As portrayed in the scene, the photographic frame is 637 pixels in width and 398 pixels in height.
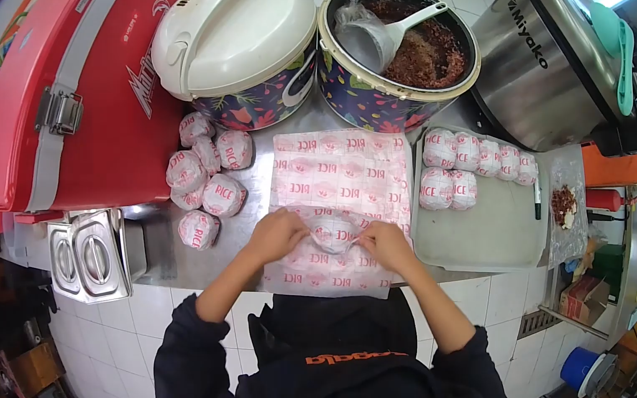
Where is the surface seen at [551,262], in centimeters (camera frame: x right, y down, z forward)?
(63.5, 15.3, 46.9)

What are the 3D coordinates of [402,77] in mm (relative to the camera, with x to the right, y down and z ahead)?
(149, -224, 411)

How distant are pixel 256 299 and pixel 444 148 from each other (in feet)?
1.802

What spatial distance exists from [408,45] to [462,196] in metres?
0.317

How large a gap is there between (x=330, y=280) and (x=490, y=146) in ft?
1.426

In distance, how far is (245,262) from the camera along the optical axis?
36.7 cm

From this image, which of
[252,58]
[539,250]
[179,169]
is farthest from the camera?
[539,250]

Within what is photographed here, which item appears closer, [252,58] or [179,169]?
[252,58]

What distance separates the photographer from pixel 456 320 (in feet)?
1.063

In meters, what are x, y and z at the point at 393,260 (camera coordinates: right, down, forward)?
(0.116, 0.094, 0.376)

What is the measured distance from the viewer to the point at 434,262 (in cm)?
47.8

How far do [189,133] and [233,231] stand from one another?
213mm

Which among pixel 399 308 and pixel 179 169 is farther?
pixel 399 308

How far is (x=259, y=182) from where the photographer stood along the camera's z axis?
1.615 ft

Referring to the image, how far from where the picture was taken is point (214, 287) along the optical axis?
34.3 cm

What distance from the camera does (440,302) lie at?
33.9cm

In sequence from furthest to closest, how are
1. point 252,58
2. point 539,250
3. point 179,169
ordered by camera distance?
point 539,250, point 179,169, point 252,58

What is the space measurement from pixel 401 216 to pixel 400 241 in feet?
0.308

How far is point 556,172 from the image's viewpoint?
477 millimetres

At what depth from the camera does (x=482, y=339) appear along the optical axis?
0.305m

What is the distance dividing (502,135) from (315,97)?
1.440ft

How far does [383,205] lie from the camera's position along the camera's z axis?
479 mm

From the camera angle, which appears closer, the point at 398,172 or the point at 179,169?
the point at 179,169
